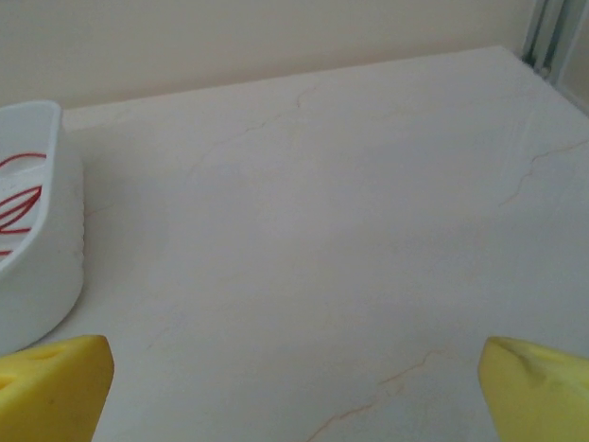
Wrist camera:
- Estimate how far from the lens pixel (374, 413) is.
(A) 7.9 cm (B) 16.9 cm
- B
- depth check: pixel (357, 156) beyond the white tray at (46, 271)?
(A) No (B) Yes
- B
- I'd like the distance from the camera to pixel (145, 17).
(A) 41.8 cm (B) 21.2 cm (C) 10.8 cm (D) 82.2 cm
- A
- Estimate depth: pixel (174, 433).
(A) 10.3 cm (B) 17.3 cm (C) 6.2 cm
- B
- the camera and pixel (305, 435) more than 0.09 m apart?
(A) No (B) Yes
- B
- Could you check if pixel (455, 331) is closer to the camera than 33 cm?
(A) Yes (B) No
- A
